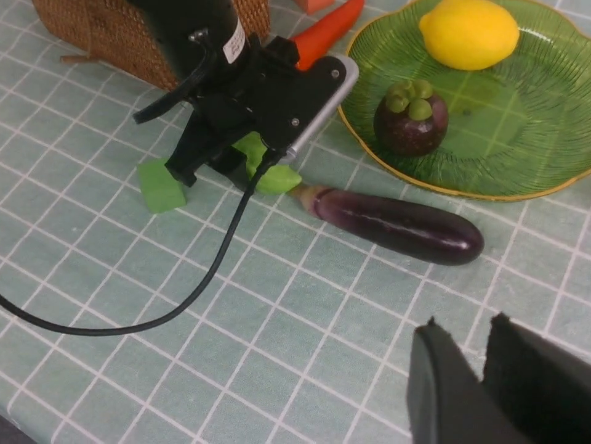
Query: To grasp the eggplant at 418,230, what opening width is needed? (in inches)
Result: 1.6 in
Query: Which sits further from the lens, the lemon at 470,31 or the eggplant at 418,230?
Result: the lemon
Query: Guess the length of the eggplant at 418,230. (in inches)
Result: 6.6 in
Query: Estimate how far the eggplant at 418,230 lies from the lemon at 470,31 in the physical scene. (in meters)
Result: 0.205 m
